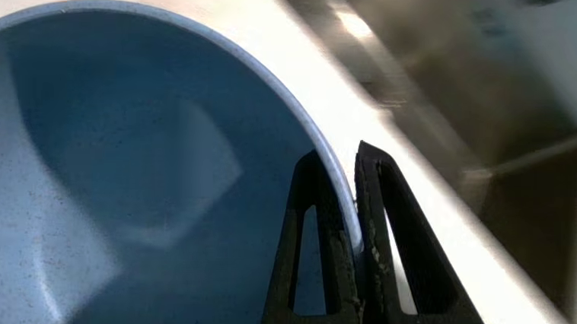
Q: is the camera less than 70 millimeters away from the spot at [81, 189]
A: no
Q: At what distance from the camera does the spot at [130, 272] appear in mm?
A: about 166 millimeters
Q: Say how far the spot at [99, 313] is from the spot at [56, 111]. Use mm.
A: about 65 millimeters
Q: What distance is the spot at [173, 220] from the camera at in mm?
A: about 168 millimeters
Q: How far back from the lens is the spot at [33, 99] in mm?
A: about 148 millimeters
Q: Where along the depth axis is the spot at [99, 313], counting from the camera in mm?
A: about 160 millimeters
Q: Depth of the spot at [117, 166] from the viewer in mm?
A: about 166 millimeters
